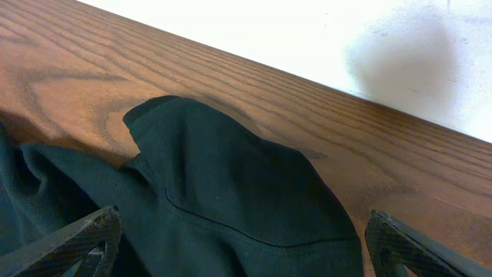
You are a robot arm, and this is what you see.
[request] Along the gripper's forward direction, how far do the fingertips have left to the sleeve seen at (231,177), in m?
[reply] 0.101
[request] Left or right of the claw is the sleeve seen at (231,177)?
[reply] left
